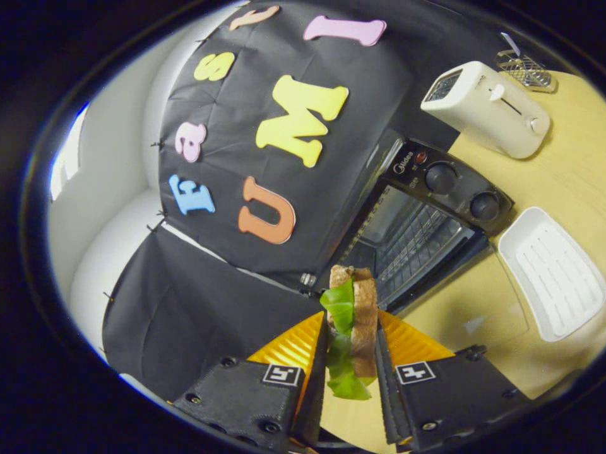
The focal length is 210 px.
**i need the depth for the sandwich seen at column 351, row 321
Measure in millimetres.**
About 105 millimetres.

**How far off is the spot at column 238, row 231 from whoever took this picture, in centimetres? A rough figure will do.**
About 103 centimetres.

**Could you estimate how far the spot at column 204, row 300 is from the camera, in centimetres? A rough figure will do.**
About 107 centimetres.

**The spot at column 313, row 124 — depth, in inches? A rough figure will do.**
About 24 inches.

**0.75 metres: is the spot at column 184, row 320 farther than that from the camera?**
Yes.

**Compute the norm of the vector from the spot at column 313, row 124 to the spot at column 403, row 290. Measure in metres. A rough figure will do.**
About 0.63 metres.

